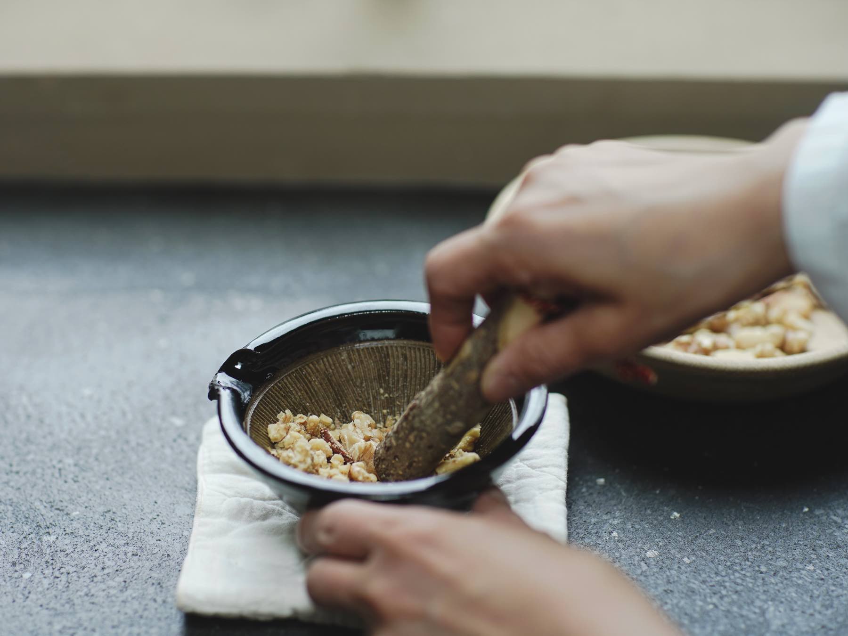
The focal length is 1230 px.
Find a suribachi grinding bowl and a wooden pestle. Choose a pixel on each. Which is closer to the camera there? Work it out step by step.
Suribachi grinding bowl: pixel (349, 384), depth ≈ 54.6 cm
Wooden pestle: pixel (450, 398), depth ≈ 47.7 cm
Comparison: 47.7 < 54.6
Closer to the camera: wooden pestle
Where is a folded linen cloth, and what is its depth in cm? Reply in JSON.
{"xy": [265, 525], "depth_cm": 50.7}
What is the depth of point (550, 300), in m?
0.444
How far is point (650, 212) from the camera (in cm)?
42.3
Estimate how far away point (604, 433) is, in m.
0.578
